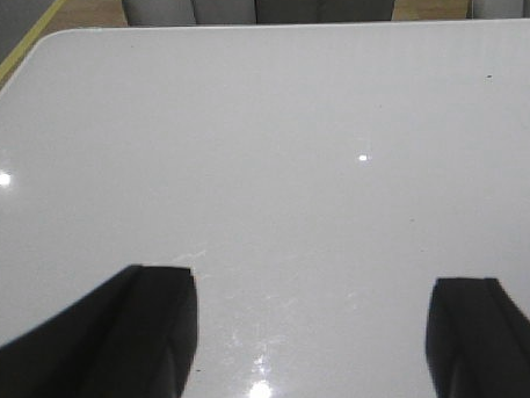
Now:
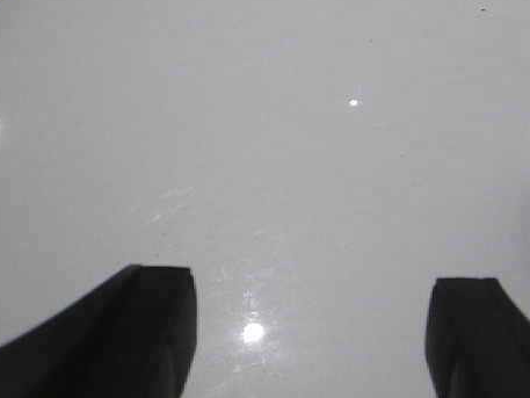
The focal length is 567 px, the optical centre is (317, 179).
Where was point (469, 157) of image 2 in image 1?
[478, 221]
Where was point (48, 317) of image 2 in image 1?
hidden
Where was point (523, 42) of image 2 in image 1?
[529, 107]
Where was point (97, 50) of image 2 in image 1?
[117, 115]
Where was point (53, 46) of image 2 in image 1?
[75, 112]
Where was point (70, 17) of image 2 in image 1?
[91, 84]
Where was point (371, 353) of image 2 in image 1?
out of view
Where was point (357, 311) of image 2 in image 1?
[369, 380]
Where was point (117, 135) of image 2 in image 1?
[133, 198]
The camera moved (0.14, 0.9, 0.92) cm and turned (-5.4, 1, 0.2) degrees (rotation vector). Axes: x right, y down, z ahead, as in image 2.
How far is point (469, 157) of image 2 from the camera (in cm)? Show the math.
Same point in image 1: (478, 221)
Lens distortion: small
Corrected for the turn = (478, 221) rotated by (5.4, -1, -0.2) degrees = (467, 167)
Disparity in y = 167 - 157 = 10 px
Pixels from centre = 167 - 179 = -12 px
Depth = (focal length · move down - pixels from centre · move ahead) / disparity = (567 · 0.9 - (-12) · 0.92) / 10 = (510.3 - (-11.04)) / 10 = 521.34 / 10 = 52.1 cm
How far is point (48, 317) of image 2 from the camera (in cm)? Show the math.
Same point in image 1: hidden, so can't triangulate
Depth ≈ 40.2 cm
